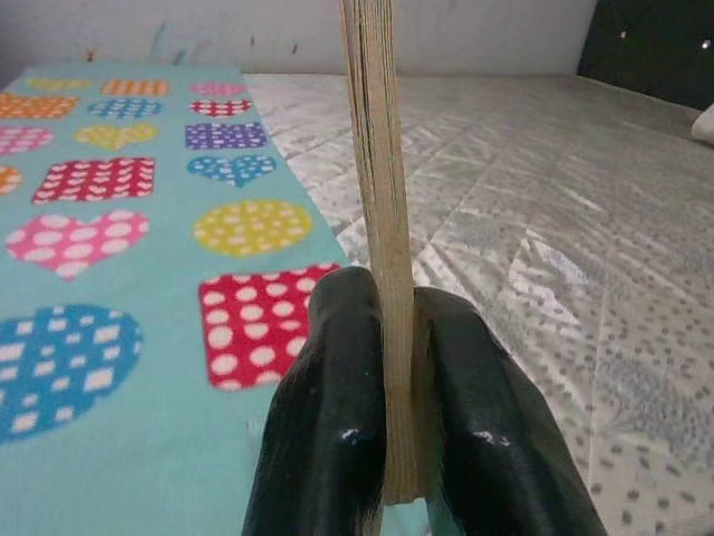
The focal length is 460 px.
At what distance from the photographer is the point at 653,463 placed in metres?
0.29

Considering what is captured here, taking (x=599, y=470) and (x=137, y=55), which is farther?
(x=137, y=55)

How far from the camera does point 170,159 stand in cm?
66.7

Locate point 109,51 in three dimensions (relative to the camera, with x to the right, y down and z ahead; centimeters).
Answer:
(-63.6, -54.3, 114.4)

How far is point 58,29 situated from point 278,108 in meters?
0.61

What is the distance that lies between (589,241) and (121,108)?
829 millimetres

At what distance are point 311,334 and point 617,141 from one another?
1061 mm

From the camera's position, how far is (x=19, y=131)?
2.306 ft

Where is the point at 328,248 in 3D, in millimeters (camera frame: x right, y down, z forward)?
(-34, -19, 486)

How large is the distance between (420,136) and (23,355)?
713 mm

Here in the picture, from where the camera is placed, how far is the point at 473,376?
0.07 m

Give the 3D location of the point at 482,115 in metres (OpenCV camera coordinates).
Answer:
(0.281, -0.348, 1.045)

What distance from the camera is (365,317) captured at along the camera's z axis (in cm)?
7.6

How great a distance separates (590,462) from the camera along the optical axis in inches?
11.17

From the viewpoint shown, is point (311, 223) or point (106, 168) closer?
point (311, 223)

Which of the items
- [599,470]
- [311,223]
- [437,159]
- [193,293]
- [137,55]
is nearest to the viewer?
[599,470]

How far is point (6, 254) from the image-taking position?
434 mm

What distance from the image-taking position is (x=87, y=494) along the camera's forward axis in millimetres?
245

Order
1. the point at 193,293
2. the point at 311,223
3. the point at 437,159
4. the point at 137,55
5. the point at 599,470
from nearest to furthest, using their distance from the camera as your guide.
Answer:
the point at 599,470, the point at 193,293, the point at 311,223, the point at 437,159, the point at 137,55

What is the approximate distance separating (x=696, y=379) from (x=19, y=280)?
1.884ft

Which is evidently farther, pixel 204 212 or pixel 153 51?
pixel 153 51

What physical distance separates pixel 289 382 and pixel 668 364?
402 mm

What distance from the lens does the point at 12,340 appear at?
13.39 inches
